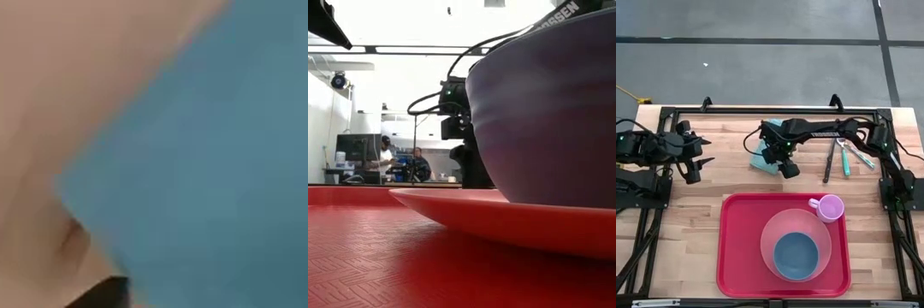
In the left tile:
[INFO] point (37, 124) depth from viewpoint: 95mm
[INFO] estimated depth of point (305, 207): 94mm
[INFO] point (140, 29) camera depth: 92mm
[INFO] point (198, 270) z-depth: 96mm
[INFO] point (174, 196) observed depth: 96mm
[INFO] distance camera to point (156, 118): 94mm
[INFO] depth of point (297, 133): 94mm
